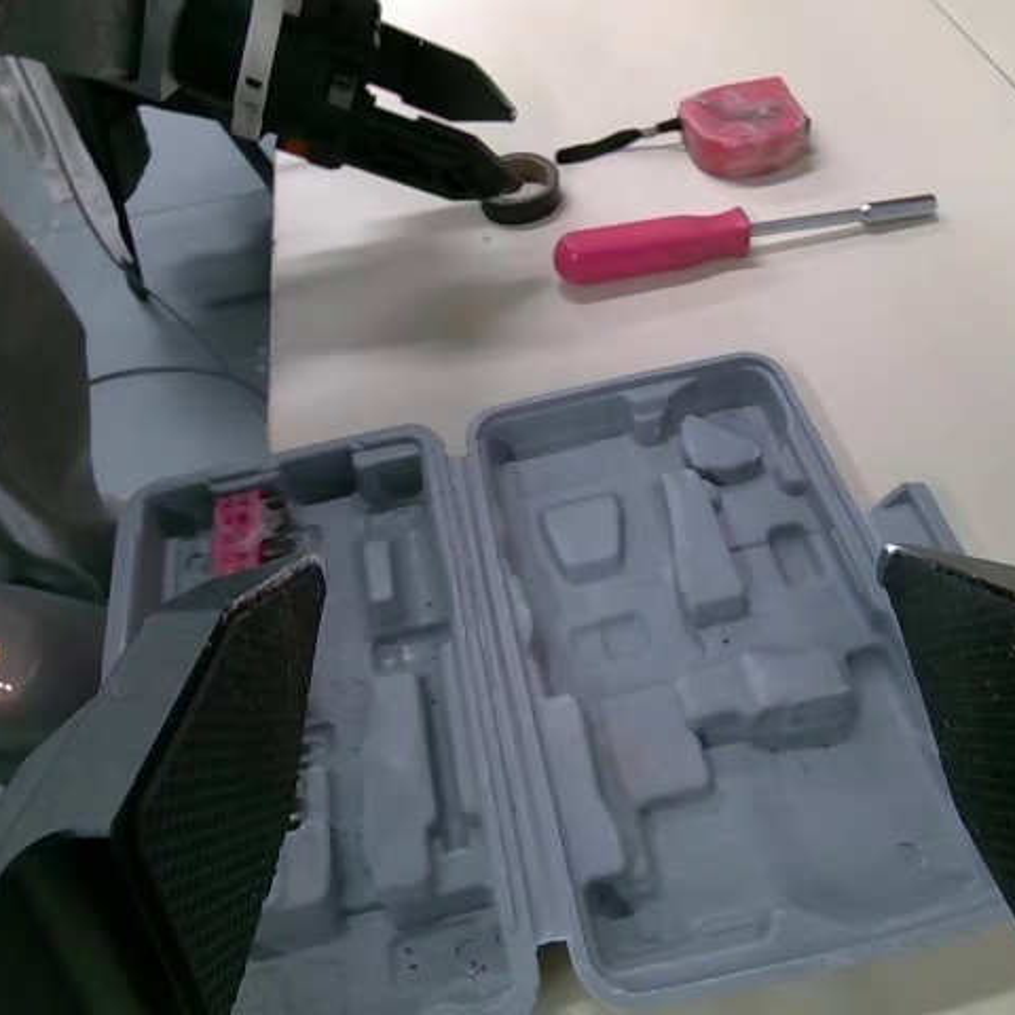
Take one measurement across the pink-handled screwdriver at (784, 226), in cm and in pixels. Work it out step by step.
Physical span ≈ 17.5 cm
Edge pixels: (554, 261), (935, 204)
Span in pixels = √((935 − 554)² + (261 − 204)²) = 385 px
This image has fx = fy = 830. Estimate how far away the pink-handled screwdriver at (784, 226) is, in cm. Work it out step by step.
Depth = focal length × physical span ÷ span in pixels = 830 × 17.5 ÷ 385 = 37.7 cm
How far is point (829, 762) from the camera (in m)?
0.237
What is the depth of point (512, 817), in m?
0.222
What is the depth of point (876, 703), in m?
0.244
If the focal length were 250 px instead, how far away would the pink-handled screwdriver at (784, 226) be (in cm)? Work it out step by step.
Depth = focal length × physical span ÷ span in pixels = 250 × 17.5 ÷ 385 = 11.4 cm
